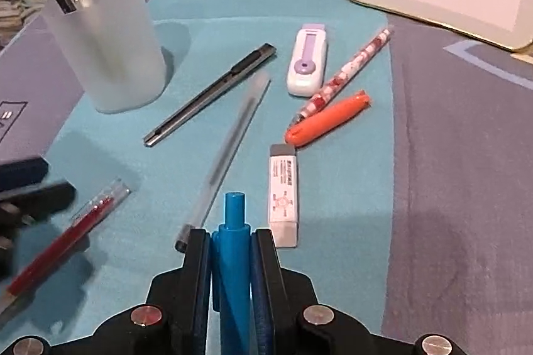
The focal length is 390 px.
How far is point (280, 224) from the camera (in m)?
0.203
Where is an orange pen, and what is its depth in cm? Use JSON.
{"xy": [329, 119], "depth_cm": 24.3}
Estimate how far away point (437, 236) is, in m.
0.187
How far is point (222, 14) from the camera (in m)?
0.362
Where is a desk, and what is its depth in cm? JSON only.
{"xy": [483, 151], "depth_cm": 21.5}
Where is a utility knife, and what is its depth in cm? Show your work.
Position in the image: (209, 95)
Opposite edges: (142, 143), (274, 46)
Apparent span = √((274 − 142)² + (143 − 46)²) = 164 px
True span ≈ 12.7 cm
Distance = focal length × true span ÷ apparent span = 390 × 12.7 ÷ 164 = 30.2 cm
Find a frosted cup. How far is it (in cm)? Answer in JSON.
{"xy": [112, 51], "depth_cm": 25.6}
